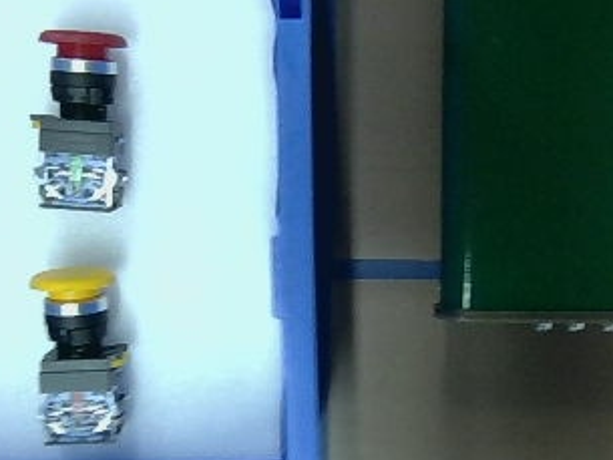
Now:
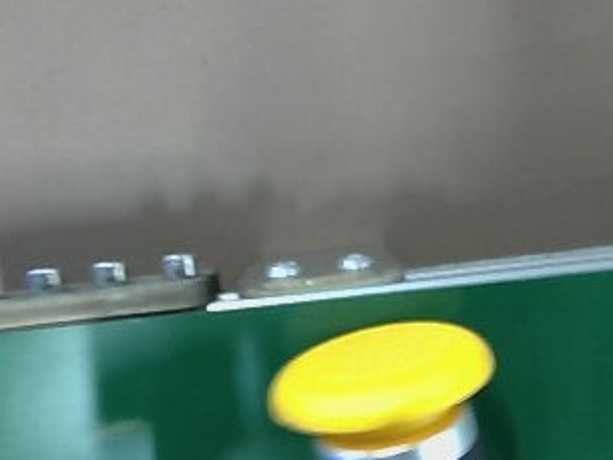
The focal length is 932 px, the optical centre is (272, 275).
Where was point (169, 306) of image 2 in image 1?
out of view
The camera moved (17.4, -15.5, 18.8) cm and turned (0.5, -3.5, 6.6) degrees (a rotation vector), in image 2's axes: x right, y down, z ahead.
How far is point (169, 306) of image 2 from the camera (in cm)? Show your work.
Match in image 1: out of view, so can't triangulate
Estimated depth ≈ 18.6 cm
